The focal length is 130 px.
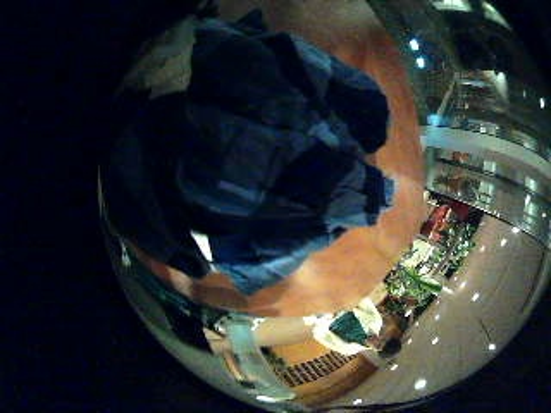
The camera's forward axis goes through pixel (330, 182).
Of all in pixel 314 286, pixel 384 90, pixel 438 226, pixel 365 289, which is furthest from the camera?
pixel 438 226

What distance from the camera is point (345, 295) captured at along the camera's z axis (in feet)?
1.165

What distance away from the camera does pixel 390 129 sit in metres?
0.219

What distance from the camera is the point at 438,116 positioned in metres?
0.754

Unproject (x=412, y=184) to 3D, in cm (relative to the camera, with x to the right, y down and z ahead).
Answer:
(24.8, 1.0, 35.1)

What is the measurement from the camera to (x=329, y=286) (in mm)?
277

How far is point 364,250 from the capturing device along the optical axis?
305mm

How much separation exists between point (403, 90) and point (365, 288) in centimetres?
69.4

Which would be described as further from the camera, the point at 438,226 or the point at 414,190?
the point at 438,226

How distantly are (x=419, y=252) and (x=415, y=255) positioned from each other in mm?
174

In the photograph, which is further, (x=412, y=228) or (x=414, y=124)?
(x=412, y=228)

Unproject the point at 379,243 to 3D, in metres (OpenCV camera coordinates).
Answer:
(0.145, 0.182, 0.344)

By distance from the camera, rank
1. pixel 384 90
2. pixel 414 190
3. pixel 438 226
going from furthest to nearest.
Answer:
pixel 438 226 > pixel 414 190 > pixel 384 90

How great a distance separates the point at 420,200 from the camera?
45.6 centimetres

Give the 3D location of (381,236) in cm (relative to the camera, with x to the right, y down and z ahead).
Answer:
(14.4, 15.6, 33.5)

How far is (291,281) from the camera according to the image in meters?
0.200

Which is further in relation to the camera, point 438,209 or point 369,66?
point 438,209

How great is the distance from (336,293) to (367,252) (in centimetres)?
16.9

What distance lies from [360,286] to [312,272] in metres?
0.318

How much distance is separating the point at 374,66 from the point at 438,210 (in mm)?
5596

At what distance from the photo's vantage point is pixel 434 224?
11.990 feet

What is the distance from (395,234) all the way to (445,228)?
504.7cm

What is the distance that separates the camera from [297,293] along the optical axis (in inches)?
8.64
